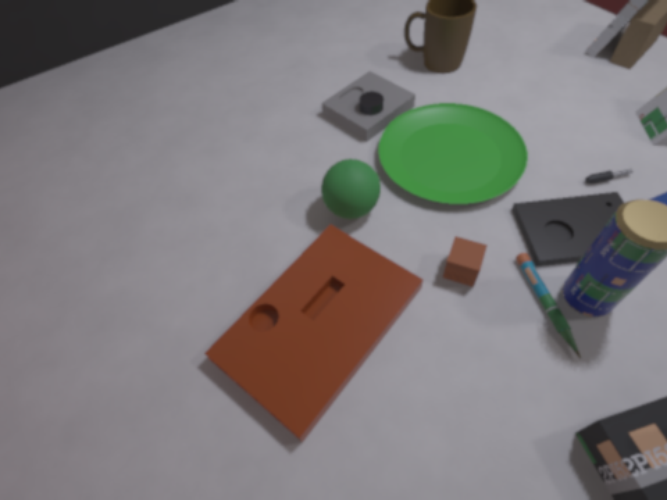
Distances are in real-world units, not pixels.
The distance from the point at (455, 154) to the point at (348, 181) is 19.5 cm.
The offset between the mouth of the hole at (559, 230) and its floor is 0.7 cm.
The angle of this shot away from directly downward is 35 deg.
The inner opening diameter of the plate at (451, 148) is 19.6 cm.
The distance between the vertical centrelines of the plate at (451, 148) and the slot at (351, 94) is 18.4 cm.
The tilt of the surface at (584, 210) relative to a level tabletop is 0 deg.
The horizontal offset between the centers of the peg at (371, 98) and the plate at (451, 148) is 13.8 cm.
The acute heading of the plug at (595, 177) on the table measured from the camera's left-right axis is 11 deg.
